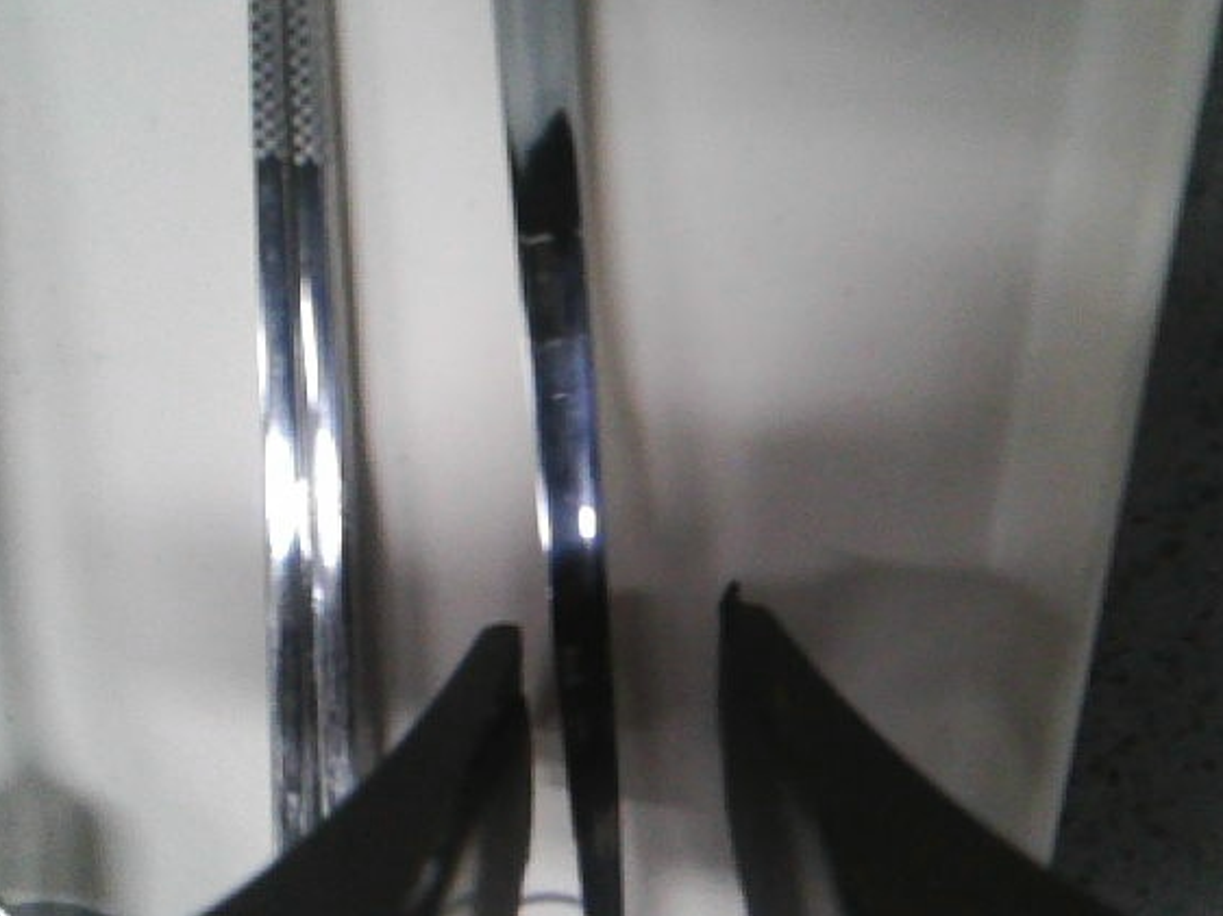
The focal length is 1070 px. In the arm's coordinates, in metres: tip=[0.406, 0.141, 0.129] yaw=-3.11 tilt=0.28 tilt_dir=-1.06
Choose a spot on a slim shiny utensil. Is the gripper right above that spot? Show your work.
Slim shiny utensil: pixel (301, 266)
Going straight down, the gripper lands at: (644, 663)
Offset right in the image ≈ -0.038 m
Offset up in the image ≈ 0.047 m
Image right, in the arm's axes = (cos(yaw), sin(yaw)) = (cos(-3.11), sin(-3.11)) = (-1.000, -0.032)
Image up, in the arm's axes = (-sin(yaw), cos(yaw)) = (0.032, -1.000)
Move = offset right × image right + offset up × image up = -0.038 × (-1.000, -0.032) + 0.047 × (0.032, -1.000) = (0.040, -0.046) m
New position = tip + move = (0.406, 0.141) + (0.040, -0.046) = (0.446, 0.095) m
Distance to move = √(0.040² + (-0.046)²) = 0.061 m
Lined up (within 0.02 m)? 0.061 ≥ 0.02, so no
